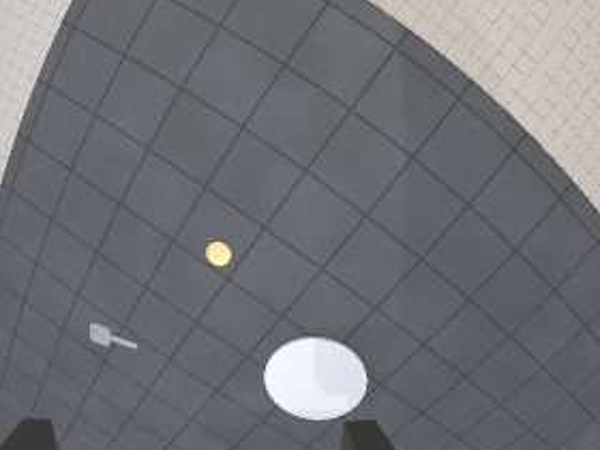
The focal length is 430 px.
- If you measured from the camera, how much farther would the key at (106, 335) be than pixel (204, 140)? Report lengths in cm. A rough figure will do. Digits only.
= 6
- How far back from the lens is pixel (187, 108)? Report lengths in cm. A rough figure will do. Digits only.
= 31
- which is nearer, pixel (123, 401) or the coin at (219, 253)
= coin at (219, 253)
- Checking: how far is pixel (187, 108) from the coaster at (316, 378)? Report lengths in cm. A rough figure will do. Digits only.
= 25
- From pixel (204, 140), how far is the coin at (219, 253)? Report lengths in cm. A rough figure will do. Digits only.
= 9
